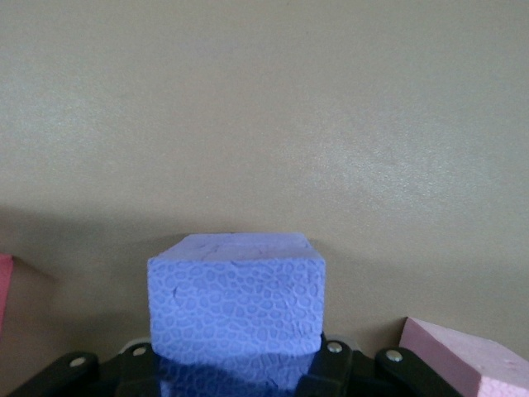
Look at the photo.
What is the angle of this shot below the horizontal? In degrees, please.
88
